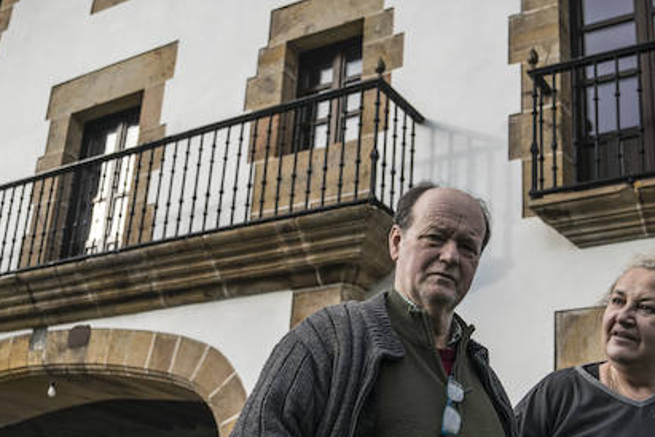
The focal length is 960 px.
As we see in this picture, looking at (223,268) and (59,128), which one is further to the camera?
(59,128)

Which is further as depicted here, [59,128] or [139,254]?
[59,128]

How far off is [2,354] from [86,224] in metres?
1.27

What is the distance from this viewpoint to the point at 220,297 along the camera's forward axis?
19.9ft

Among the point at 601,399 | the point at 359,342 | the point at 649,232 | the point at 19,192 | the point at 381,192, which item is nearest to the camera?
the point at 359,342

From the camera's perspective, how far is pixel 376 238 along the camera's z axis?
5462 mm

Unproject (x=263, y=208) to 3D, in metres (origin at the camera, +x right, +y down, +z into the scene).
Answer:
(-0.40, -0.06, 6.06)

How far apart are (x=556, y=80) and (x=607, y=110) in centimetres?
33

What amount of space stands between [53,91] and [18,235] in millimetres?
1388

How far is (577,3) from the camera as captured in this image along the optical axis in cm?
595

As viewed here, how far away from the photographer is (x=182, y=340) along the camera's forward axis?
20.2ft

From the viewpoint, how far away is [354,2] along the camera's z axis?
6663 mm

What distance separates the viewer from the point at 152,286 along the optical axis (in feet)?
20.6

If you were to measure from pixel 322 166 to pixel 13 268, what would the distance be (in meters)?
2.94

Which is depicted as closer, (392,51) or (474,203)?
(474,203)

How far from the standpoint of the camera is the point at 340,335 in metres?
1.80

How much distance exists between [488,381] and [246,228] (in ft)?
12.6

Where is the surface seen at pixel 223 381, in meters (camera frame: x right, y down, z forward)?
(-0.64, 1.00, 5.81)

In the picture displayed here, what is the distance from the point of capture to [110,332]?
6.53 m

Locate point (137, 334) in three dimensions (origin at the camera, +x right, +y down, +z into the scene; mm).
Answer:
(-1277, 779, 6384)

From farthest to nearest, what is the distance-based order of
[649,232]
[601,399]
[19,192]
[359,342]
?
1. [19,192]
2. [649,232]
3. [601,399]
4. [359,342]

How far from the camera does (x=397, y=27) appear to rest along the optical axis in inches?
249

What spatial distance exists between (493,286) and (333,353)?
11.3ft
